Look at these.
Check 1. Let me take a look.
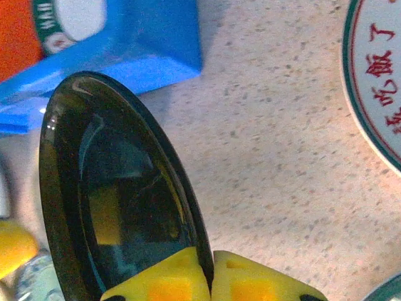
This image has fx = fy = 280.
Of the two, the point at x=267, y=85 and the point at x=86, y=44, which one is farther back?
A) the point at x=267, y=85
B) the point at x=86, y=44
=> A
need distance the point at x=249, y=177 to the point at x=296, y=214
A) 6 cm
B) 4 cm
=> B
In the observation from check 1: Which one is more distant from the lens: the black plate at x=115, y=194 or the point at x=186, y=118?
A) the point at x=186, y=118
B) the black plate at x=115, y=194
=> A
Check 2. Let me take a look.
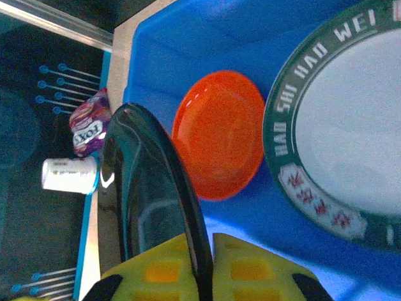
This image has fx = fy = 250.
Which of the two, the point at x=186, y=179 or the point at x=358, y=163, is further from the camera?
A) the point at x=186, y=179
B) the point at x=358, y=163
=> B
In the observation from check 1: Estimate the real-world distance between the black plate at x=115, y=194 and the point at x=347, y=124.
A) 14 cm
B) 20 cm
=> A
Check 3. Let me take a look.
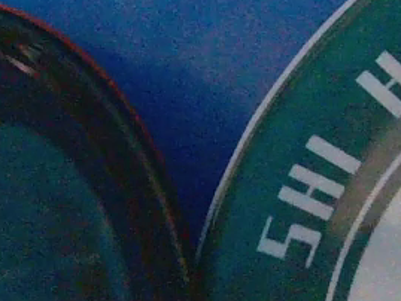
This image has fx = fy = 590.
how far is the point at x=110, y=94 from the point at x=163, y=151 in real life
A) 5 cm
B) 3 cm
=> B
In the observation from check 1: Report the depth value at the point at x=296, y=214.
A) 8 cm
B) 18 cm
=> B
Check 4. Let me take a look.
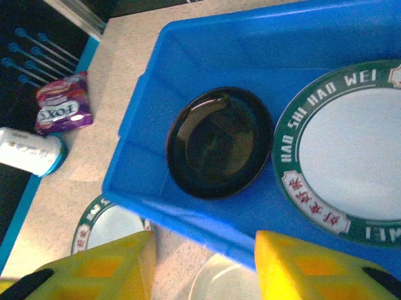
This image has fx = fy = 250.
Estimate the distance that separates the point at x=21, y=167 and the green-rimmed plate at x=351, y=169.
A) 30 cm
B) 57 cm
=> B
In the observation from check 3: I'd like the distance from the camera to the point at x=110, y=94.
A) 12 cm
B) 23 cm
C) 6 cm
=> A
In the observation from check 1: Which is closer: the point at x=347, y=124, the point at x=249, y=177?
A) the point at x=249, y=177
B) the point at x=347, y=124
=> B
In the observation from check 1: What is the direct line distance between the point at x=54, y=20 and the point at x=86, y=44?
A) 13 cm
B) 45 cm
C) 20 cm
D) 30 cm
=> C
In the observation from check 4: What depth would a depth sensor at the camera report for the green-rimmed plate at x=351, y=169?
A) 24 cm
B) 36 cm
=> A
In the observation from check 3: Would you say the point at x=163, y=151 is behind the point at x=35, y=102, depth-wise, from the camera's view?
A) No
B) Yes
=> B
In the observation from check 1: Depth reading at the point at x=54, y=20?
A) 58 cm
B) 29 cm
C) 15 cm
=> B
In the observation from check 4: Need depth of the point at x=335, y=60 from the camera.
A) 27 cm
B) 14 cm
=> A
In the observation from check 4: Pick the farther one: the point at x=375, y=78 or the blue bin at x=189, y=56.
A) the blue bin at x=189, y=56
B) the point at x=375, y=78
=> A
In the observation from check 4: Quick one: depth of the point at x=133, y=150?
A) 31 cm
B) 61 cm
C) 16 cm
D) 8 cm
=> A
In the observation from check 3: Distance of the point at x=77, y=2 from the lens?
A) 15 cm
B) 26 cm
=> A
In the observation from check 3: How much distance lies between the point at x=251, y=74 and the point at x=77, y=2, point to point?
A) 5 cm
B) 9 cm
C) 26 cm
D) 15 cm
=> A
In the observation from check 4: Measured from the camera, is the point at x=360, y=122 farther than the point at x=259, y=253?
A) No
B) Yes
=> B
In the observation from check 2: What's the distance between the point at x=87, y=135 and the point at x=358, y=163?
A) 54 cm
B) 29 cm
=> A
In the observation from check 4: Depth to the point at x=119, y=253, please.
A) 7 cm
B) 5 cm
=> A
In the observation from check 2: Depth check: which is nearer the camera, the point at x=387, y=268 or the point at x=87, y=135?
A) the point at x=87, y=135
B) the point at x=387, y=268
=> B
